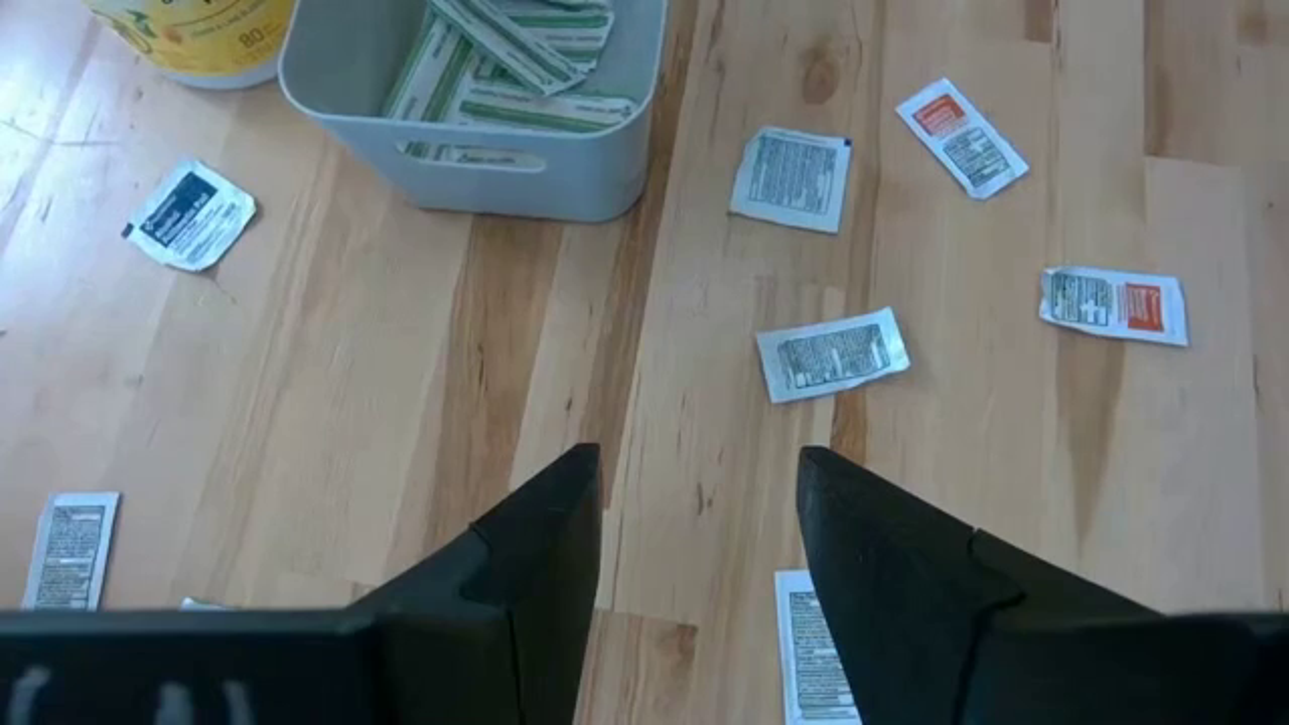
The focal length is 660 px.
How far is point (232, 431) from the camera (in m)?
0.29
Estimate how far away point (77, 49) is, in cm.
33.9
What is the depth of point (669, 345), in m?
0.29
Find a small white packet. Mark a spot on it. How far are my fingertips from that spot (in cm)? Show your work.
Where the fingertips would meet: at (709, 481), depth ≈ 11.0 cm
Small white packet: at (1108, 303), depth ≈ 28.7 cm
Forward = object depth - fingertip depth = 28.7 - 11.0 = 17.7 cm
Right of the fingertips ≈ 19.4 cm
Down from the fingertips ≈ -4.7 cm
Distance = √(forward² + right² + down²) = √(17.7² + 19.4² + (-4.7)²) = 26.7 cm
